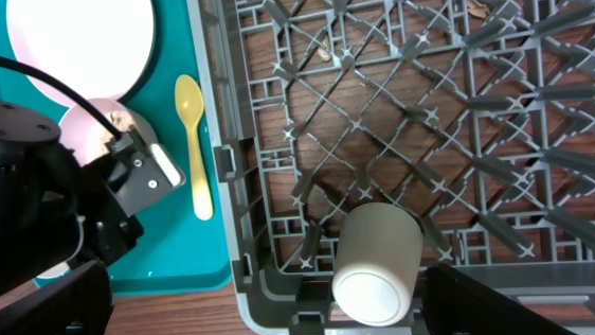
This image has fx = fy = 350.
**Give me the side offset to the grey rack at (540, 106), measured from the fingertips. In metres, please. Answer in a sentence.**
To be in line with the grey rack at (540, 106), the fingertips should slide 0.234 m right.

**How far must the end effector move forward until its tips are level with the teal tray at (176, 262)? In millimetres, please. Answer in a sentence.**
The along-axis distance from the fingertips to the teal tray at (176, 262) works out to 250 mm.

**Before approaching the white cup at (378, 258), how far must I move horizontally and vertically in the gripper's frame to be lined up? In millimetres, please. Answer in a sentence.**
To line the gripper up with the white cup at (378, 258) in its own frame, it should move 82 mm right and 103 mm down.

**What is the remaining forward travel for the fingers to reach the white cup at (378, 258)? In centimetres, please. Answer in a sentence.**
The fingertips would draw even with the white cup at (378, 258) after a forward move of 12.7 cm.

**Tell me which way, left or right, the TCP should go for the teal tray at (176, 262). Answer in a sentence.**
With the gripper as reference, the teal tray at (176, 262) sits to the left.

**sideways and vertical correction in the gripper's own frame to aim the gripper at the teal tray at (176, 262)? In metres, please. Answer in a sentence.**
In the tool frame, pointing the fingers straight at the teal tray at (176, 262) calls for a shift of 0.110 m left and 0.219 m down.

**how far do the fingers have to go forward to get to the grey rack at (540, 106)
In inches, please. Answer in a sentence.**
The along-axis distance from the fingertips to the grey rack at (540, 106) works out to 8.4 in.

